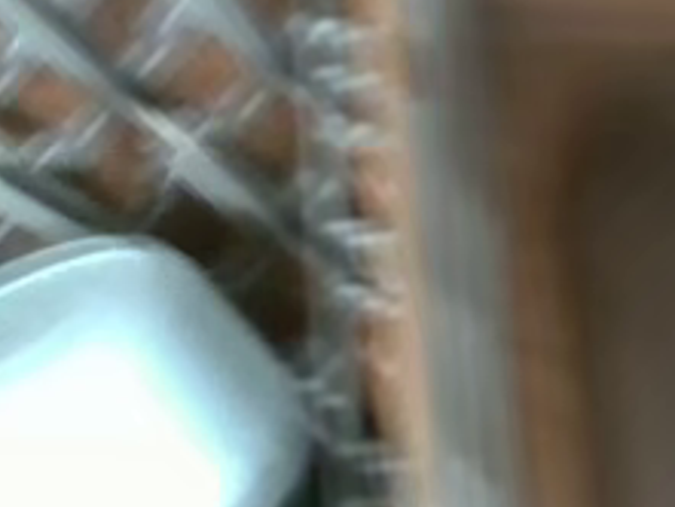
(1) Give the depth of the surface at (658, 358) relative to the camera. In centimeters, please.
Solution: about 28.1 cm
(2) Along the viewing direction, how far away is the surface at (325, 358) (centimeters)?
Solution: about 29.1 cm
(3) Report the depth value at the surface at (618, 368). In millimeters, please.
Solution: about 282 mm
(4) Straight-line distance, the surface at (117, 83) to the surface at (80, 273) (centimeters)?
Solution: about 11.7 cm
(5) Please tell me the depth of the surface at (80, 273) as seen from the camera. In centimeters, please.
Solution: about 20.9 cm
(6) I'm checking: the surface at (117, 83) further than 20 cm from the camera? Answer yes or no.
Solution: yes
